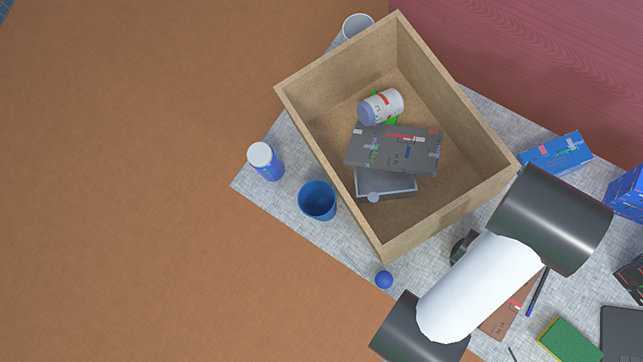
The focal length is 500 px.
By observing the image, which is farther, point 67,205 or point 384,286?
point 67,205

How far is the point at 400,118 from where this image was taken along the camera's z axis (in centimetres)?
118.0

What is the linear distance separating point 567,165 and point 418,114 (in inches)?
13.38

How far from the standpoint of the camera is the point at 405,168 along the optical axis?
102.9cm

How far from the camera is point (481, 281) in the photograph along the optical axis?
18.99 inches

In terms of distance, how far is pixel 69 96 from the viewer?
7.955 ft

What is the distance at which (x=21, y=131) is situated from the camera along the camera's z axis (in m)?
2.415

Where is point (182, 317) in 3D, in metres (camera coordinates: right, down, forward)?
(-0.573, 0.564, 2.058)

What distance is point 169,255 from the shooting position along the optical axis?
213.7cm

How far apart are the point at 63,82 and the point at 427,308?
2454mm

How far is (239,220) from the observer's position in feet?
6.981

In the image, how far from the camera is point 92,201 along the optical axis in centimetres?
225.9

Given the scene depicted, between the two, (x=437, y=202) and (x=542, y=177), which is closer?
(x=542, y=177)

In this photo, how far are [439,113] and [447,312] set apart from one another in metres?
0.689

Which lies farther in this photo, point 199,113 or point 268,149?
point 199,113

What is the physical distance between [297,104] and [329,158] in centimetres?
15.7

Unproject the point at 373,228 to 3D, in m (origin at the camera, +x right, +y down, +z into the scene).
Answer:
(0.117, 0.106, 1.123)
